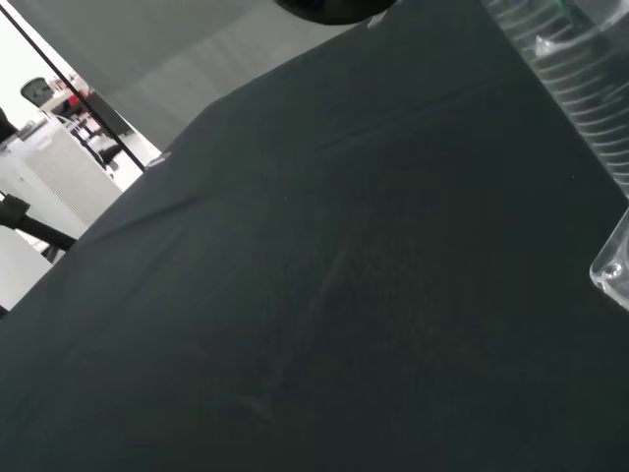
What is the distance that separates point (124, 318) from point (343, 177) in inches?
7.71

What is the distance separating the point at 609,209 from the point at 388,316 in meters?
0.102

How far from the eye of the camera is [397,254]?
309 millimetres

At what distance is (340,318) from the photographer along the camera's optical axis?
0.966 feet

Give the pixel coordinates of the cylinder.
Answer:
(580, 88)

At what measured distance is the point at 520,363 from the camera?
21.2 centimetres

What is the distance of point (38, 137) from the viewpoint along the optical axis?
2384 mm

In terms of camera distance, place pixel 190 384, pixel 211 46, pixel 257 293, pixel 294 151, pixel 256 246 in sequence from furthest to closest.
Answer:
pixel 211 46
pixel 294 151
pixel 256 246
pixel 257 293
pixel 190 384

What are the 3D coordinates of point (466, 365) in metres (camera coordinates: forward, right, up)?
(0.225, 0.056, -0.048)

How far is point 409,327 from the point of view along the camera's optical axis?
0.851 feet

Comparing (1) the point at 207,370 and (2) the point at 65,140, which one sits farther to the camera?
(2) the point at 65,140

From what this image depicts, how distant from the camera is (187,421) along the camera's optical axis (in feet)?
0.992

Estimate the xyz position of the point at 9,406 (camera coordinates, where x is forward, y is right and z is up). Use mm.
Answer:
(448, -227, -126)

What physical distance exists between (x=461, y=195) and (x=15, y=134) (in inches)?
98.67

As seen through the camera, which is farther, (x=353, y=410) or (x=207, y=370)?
(x=207, y=370)

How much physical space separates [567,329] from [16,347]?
1.620ft

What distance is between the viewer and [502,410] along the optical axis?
201mm

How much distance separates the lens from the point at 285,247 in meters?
0.389
